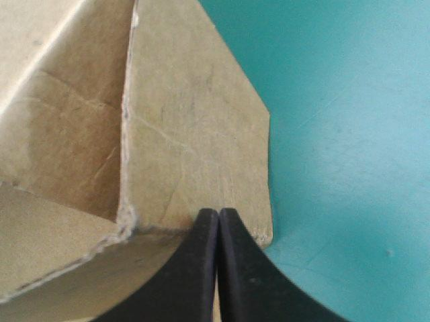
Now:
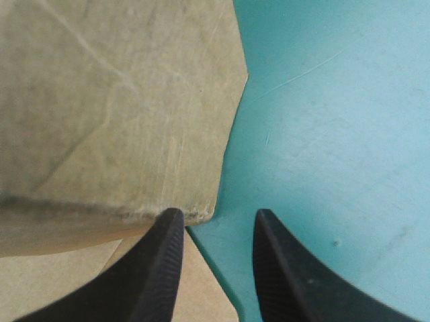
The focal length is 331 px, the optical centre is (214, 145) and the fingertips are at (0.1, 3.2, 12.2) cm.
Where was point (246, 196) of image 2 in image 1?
[298, 222]
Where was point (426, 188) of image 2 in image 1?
out of view
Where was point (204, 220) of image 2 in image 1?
[266, 242]
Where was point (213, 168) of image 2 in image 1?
[261, 196]
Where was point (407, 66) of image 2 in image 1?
[414, 82]
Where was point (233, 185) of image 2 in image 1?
[285, 213]
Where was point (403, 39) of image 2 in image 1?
[405, 60]
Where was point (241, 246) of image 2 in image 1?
[305, 270]
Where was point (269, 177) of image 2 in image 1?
[315, 202]
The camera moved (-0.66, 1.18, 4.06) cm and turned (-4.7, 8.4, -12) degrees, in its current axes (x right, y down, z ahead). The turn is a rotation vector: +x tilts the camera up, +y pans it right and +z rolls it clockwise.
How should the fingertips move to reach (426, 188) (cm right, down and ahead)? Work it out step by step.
Match in image 1: out of view, so can't triangulate
Depth ≈ 19.3 cm
Right of the camera ≈ 12.2 cm
Down from the camera ≈ 2.5 cm
Offset = (right, down, depth) − fingertips = (12.2, 2.5, 19.3) − (0.1, 3.2, 12.2) = (12.1, -0.7, 7.1) cm
Between the fingers? no
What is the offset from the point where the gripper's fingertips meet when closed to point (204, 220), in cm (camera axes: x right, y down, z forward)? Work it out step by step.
Match in image 1: (266, 242)
Lens distortion: small
Corrected for the turn = (266, 242) rotated by (4.7, -8.4, 12) degrees = (199, 216)
Parallax in x = 199 − 204 = -5 px, too small to triangulate
Depth ≈ 20.8 cm
Right of the camera = (x − centre x) × depth / focal length = (204 − 214) × 20.8 / 331 = -0.6 cm
Down from the camera = (y − centre y) × depth / focal length = (220 − 145) × 20.8 / 331 = 4.7 cm
Offset = (right, down, depth) − fingertips = (-0.6, 4.7, 20.8) − (0.1, 3.2, 12.2) = (-0.7, 1.5, 8.6) cm
Between the fingers? no
